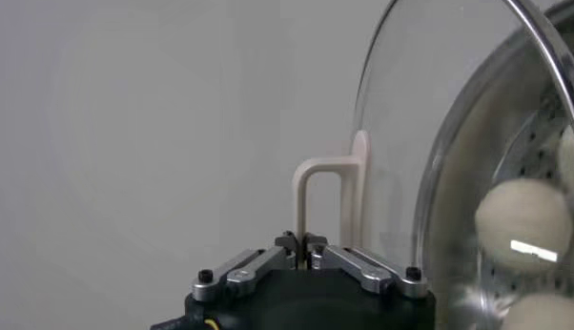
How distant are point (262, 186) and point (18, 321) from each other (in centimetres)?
51.6

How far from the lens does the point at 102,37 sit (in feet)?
1.637

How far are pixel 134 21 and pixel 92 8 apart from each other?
0.069 meters

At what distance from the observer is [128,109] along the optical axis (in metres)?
0.514

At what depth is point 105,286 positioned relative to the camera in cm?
55.3

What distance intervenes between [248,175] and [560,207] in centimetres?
39.9

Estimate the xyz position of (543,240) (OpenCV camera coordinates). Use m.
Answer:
(0.200, 0.059, 0.244)

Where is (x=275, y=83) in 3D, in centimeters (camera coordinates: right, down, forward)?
(-2.0, -13.2, 51.0)

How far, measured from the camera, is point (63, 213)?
1.757 feet

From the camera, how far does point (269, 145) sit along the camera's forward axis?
52.2 centimetres

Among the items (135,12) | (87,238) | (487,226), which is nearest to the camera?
(487,226)

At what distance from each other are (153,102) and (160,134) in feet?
0.178

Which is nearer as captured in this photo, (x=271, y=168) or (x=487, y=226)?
(x=487, y=226)

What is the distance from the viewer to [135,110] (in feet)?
1.688

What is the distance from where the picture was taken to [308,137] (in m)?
0.520

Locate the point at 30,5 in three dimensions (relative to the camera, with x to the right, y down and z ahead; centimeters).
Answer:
(-41.0, -25.5, 49.3)

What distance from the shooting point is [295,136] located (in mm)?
520

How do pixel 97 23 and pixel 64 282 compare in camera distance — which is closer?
pixel 97 23

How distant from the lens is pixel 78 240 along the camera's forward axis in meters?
0.542

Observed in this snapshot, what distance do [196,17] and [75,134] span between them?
11.07 inches

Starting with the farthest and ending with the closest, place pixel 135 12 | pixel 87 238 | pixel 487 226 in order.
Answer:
pixel 87 238
pixel 135 12
pixel 487 226

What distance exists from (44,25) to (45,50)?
0.039 metres

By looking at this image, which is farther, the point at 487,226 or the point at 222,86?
the point at 222,86
